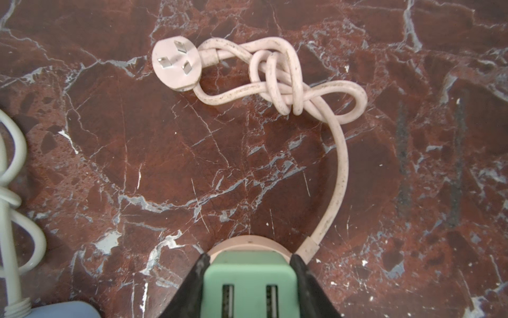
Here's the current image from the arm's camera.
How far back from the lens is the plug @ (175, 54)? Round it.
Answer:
Around 5 inches
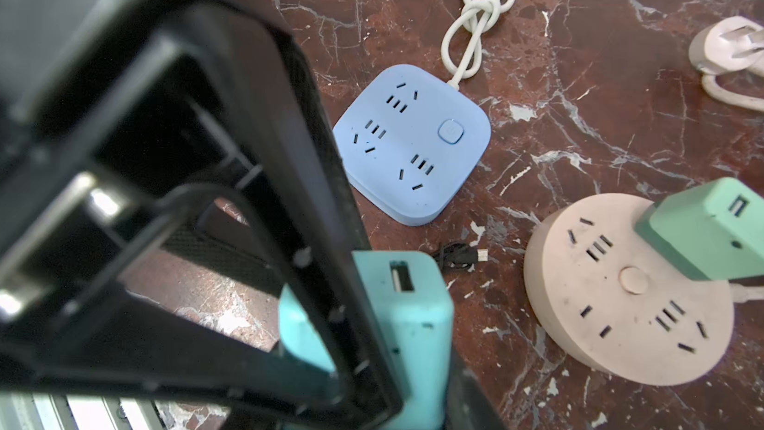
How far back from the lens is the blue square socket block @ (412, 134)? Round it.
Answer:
Around 9 inches
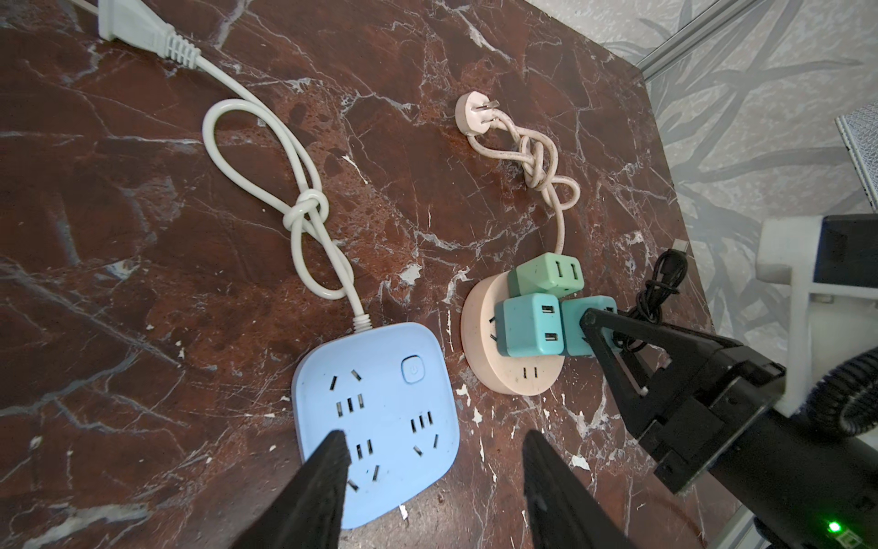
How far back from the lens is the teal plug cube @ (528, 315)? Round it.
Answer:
Around 9 inches
